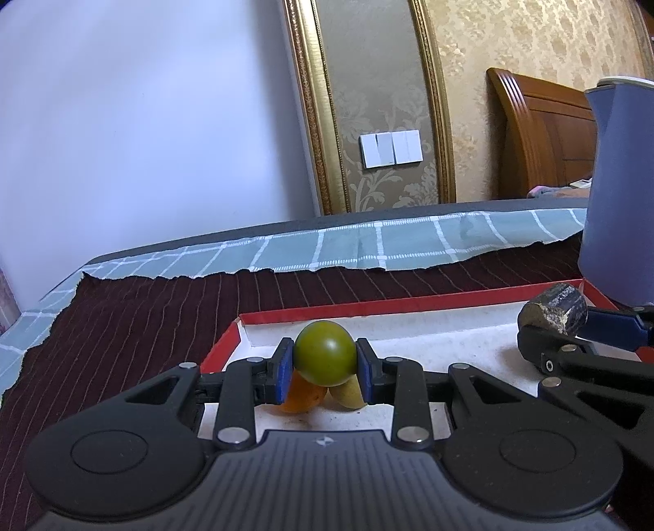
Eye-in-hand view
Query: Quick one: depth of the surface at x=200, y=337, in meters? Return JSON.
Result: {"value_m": 0.283}
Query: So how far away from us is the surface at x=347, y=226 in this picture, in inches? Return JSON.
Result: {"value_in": 19.5}
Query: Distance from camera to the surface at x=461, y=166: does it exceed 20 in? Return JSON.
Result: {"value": true}
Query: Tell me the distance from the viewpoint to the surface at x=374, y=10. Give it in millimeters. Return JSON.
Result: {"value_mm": 592}
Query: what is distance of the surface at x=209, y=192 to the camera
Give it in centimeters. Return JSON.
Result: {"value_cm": 80.6}
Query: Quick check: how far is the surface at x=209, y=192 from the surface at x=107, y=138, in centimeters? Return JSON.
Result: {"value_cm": 38.6}
